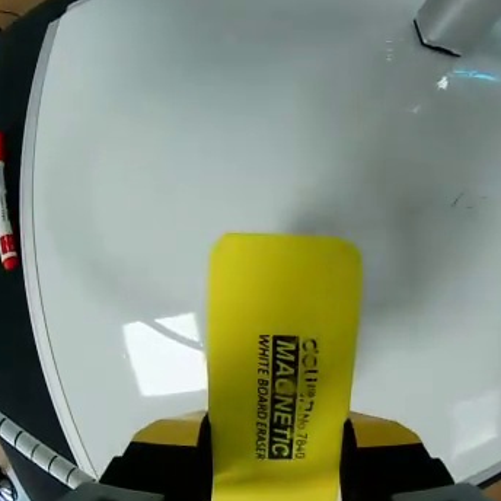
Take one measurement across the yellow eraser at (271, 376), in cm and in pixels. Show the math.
Actual size ≈ 4.7 cm
Opposite edges: (208, 374), (351, 380)
Size in the image = √((351 − 208)² + (380 − 374)²) = 143 px
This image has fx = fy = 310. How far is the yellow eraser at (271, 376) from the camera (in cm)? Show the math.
Depth = focal length × actual size ÷ size in the image = 310 × 4.7 ÷ 143 = 10.2 cm
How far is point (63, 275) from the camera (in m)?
0.191
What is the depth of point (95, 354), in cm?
19.4
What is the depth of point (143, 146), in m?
0.190
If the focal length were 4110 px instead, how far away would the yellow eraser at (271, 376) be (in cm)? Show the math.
Depth = focal length × actual size ÷ size in the image = 4110 × 4.7 ÷ 143 = 135.1 cm
